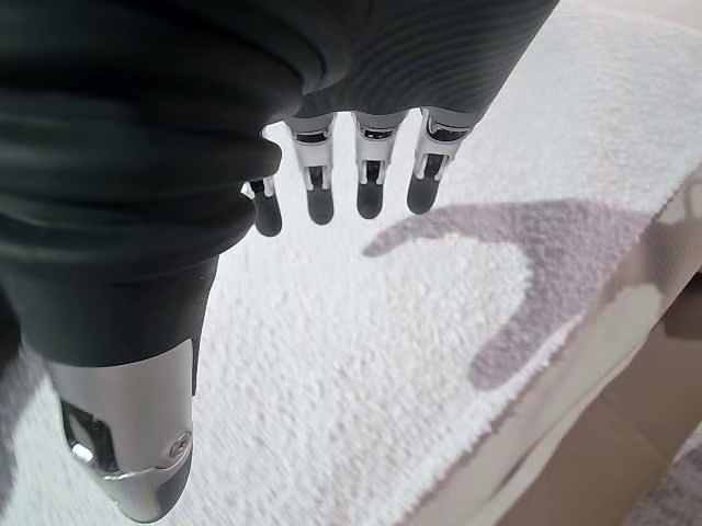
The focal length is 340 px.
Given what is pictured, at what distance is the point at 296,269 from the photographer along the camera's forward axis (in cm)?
20.0

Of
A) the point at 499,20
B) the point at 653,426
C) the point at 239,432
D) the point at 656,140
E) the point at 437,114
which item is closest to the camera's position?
the point at 499,20

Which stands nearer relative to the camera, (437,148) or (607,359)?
(437,148)

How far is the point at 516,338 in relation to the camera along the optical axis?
204 mm

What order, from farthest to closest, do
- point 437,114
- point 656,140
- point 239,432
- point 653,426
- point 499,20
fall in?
point 653,426
point 656,140
point 239,432
point 437,114
point 499,20

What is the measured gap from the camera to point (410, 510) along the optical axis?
187 mm

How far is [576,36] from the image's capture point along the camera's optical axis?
26.3 cm

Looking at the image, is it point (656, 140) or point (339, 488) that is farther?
point (656, 140)

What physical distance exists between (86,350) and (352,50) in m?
0.076

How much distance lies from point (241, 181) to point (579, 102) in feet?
0.933

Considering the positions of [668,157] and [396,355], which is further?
[668,157]

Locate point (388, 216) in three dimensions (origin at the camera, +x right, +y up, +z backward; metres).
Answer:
(0.034, 0.039, -0.214)

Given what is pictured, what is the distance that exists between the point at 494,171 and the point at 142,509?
0.241 m

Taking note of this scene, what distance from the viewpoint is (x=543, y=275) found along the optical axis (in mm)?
211

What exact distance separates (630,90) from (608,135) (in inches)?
1.93

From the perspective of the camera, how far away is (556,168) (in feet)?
0.749

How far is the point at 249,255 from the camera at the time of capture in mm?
201

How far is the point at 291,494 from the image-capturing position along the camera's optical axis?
169 mm

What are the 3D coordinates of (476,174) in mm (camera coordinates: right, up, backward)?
(92, 68, -225)

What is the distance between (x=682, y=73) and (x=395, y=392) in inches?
12.89

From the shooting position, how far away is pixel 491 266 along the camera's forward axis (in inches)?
8.19

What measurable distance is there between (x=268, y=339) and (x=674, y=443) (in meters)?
0.374

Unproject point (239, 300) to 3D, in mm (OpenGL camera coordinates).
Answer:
(-52, -11, -191)
